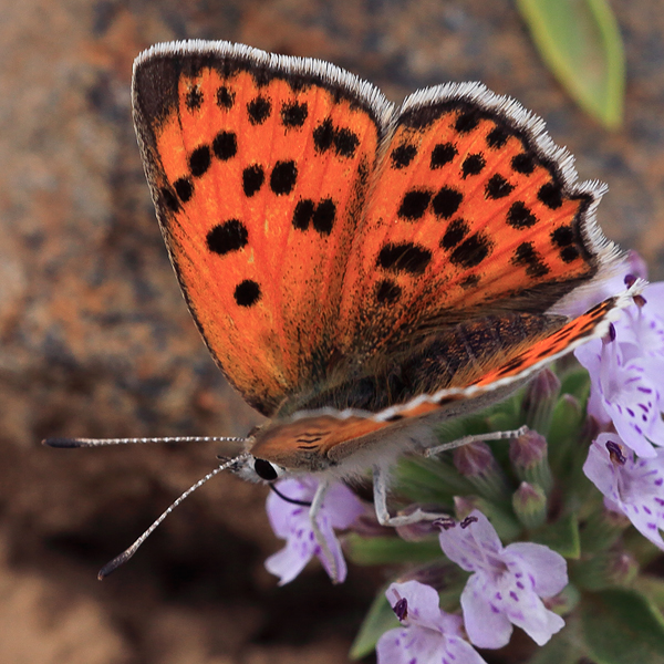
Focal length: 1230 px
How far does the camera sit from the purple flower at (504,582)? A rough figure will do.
5 centimetres

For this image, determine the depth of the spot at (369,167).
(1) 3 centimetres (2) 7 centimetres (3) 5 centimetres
3

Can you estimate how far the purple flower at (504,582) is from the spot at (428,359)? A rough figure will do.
1 centimetre

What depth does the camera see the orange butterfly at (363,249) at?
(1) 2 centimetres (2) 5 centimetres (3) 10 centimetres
2

